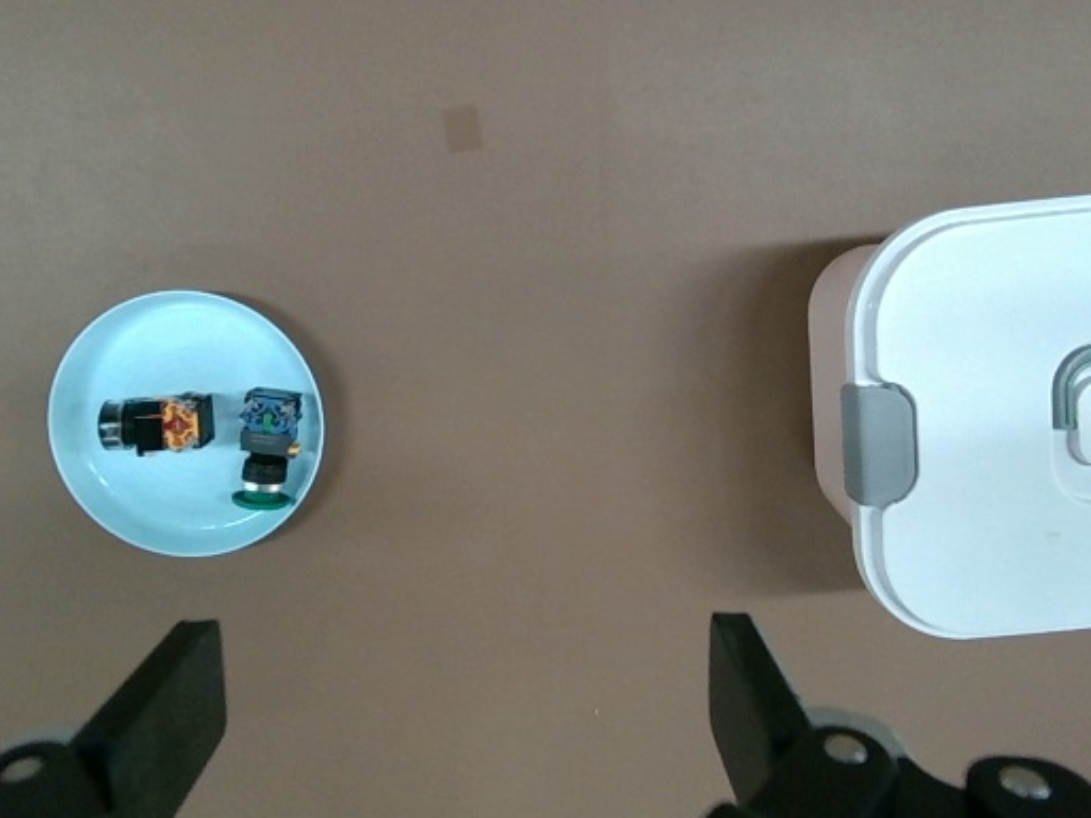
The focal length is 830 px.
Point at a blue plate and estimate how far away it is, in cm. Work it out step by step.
Position in the image: (169, 343)
Opposite edges: (49, 423), (322, 423)
Size in pixels = 322 − 49 = 273 px
Actual size ≈ 18.3 cm
Depth = focal length × actual size / size in pixels = 830 × 18.3 / 273 = 55.6 cm
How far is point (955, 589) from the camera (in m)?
0.439
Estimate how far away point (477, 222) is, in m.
0.560
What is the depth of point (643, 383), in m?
0.576
